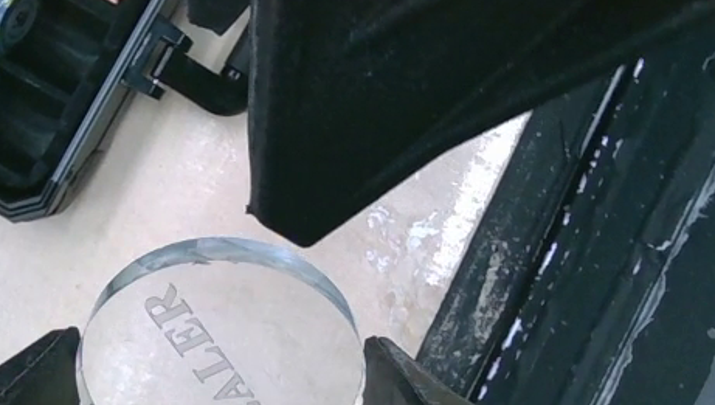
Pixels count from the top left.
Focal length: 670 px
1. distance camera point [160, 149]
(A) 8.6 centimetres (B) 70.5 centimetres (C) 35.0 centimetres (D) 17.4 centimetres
C
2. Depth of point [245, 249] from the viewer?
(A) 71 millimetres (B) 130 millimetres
B
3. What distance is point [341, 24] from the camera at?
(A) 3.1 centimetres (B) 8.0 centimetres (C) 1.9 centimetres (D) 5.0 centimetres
B
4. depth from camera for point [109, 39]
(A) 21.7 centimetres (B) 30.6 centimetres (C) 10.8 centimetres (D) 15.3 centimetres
B
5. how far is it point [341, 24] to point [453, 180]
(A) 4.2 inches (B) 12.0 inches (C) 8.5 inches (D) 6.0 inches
B
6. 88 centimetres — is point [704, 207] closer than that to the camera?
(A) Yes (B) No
A
